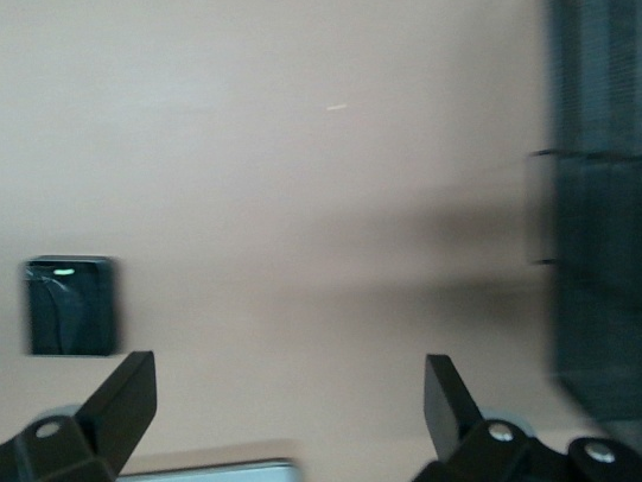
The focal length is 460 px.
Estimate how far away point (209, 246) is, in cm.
37.8
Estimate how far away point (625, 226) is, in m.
0.27
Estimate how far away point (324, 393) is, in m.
0.39
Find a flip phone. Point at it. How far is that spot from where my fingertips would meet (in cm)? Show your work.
Where the fingertips would meet: at (294, 366), depth ≈ 16.4 cm
Flip phone: at (69, 306), depth ≈ 38.0 cm
Ahead = object depth - fingertip depth = 38.0 - 16.4 = 21.6 cm
Right of the fingertips ≈ -20.2 cm
Down from the fingertips ≈ 3.0 cm
Straight-line distance = sqrt(ahead^2 + right^2 + down^2) = sqrt(21.6^2 + (-20.2)^2 + 3.0^2) = 29.7 cm
